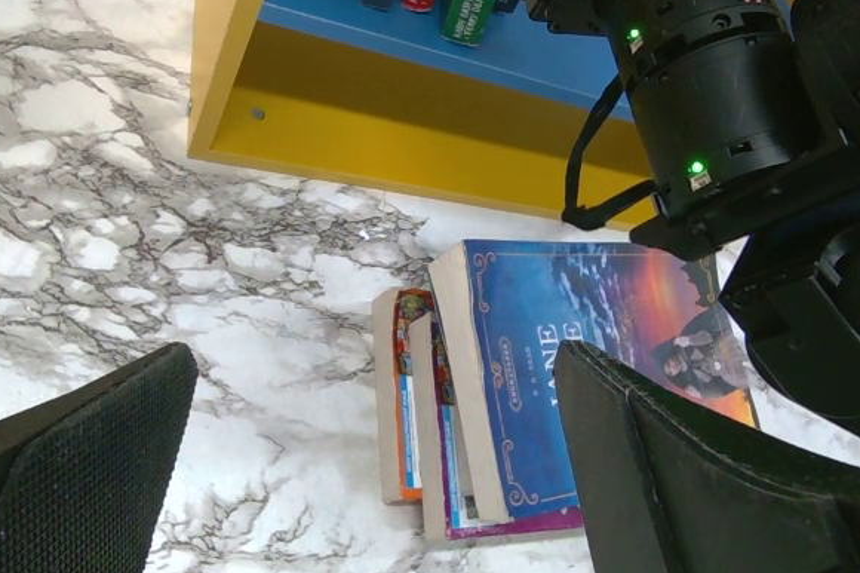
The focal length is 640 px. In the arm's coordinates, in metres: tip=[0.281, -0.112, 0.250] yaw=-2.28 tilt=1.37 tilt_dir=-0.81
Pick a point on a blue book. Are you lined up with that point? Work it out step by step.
Blue book: at (527, 296)
Spot straight below the gripper: (194, 493)
Gap right in the image ≈ 0.150 m
Gap up in the image ≈ 0.101 m
Image right, in the arm's axes = (cos(yaw), sin(yaw)) = (cos(-2.28), sin(-2.28)) = (-0.651, -0.759)
Image up, in the arm's axes = (-sin(yaw), cos(yaw)) = (0.759, -0.651)
Move = gap right × image right + gap up × image up = 0.150 × (-0.651, -0.759) + 0.101 × (0.759, -0.651) = (-0.021, -0.180) m
New position = tip + move = (0.281, -0.112) + (-0.021, -0.180) = (0.260, -0.292) m
Length of the move = √((-0.021)² + (-0.180)²) = 0.181 m
Lined up (within 0.02 m)? 0.181 ≥ 0.02, so no
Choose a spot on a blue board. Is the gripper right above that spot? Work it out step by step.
Blue board: at (549, 66)
Spot straight below the gripper: (194, 493)
Gap right in the image ≈ 0.151 m
Gap up in the image ≈ 0.236 m
Image right, in the arm's axes = (cos(yaw), sin(yaw)) = (cos(-2.28), sin(-2.28)) = (-0.651, -0.759)
Image up, in the arm's axes = (-sin(yaw), cos(yaw)) = (0.759, -0.651)
Move = gap right × image right + gap up × image up = 0.151 × (-0.651, -0.759) + 0.236 × (0.759, -0.651) = (0.081, -0.268) m
New position = tip + move = (0.281, -0.112) + (0.081, -0.268) = (0.362, -0.380) m
Length of the move = √(0.081² + (-0.268)²) = 0.280 m
Lined up (within 0.02 m)? 0.280 ≥ 0.02, so no
